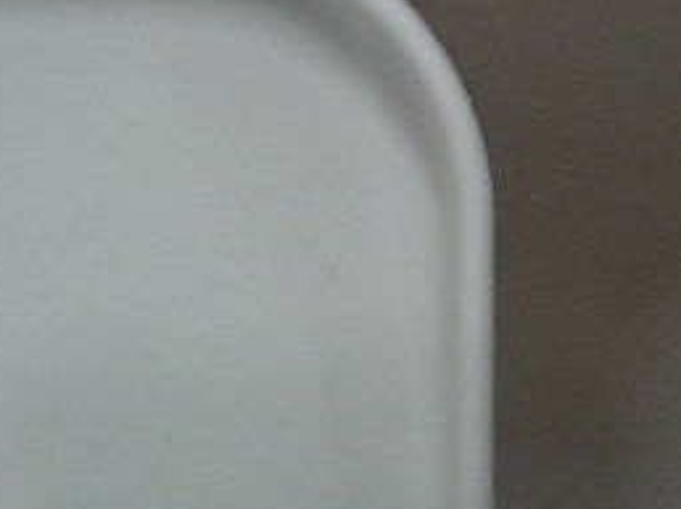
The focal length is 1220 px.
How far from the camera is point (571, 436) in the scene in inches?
7.46

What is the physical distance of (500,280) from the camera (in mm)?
182

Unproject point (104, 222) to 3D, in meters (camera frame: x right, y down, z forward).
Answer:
(-0.033, -0.005, 0.171)

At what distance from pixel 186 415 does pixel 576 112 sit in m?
0.07

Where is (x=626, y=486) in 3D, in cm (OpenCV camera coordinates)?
(4.4, 3.5, 19.2)

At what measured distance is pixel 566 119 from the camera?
0.573 feet

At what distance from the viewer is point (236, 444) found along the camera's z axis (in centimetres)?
17.5

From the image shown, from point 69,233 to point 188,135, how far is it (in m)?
0.02

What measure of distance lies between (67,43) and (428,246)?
0.06 metres

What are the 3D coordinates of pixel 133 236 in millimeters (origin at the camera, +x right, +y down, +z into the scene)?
(-29, -3, 171)

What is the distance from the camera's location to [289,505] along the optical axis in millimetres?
177

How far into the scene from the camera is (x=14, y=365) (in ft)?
0.57

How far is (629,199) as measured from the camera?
0.18 m

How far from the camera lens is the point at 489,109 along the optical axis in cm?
17.5

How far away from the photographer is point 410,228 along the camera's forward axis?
0.17 meters

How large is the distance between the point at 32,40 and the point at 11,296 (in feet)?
0.12
